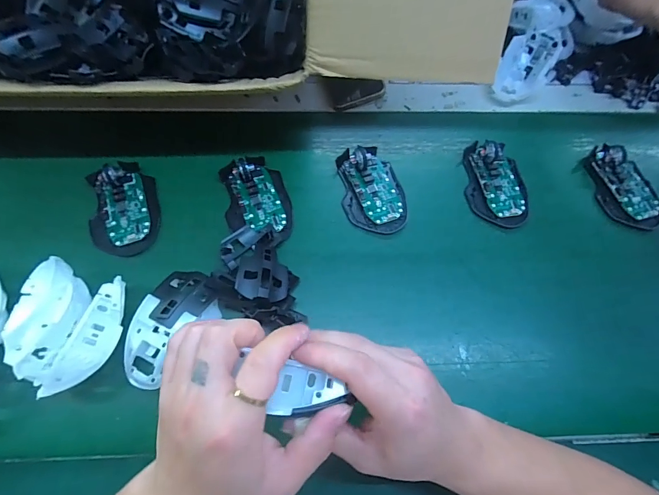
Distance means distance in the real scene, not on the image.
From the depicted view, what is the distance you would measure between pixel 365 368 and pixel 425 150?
33.7cm

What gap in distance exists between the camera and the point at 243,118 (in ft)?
2.029

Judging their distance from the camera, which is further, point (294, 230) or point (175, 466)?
point (294, 230)

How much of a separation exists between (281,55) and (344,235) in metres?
0.195

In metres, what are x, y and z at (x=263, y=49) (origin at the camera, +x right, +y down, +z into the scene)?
(-0.064, -0.191, 0.352)

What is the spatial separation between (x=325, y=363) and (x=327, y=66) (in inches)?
10.26

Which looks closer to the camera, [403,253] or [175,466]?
[175,466]

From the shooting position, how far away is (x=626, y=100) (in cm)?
51.0

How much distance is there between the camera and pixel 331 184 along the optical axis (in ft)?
1.477

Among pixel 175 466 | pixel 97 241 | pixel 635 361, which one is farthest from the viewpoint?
pixel 635 361

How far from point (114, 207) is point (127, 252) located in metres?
0.058

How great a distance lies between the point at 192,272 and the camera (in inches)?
15.07

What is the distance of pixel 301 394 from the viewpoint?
0.240 m

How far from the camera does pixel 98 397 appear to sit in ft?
1.201

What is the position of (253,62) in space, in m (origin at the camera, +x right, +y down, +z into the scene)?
(-0.072, -0.177, 0.350)

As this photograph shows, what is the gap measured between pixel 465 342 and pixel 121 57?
434 millimetres

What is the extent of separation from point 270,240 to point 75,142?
39.8 cm

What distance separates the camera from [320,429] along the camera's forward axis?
0.228 meters

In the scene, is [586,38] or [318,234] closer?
[318,234]

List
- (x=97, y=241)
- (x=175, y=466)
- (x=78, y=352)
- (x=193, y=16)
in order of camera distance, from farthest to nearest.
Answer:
1. (x=97, y=241)
2. (x=193, y=16)
3. (x=78, y=352)
4. (x=175, y=466)

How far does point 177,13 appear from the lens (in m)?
0.349

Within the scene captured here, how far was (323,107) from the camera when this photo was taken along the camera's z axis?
498 mm

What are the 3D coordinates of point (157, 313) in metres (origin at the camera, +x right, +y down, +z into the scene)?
(-0.163, 0.062, 0.346)
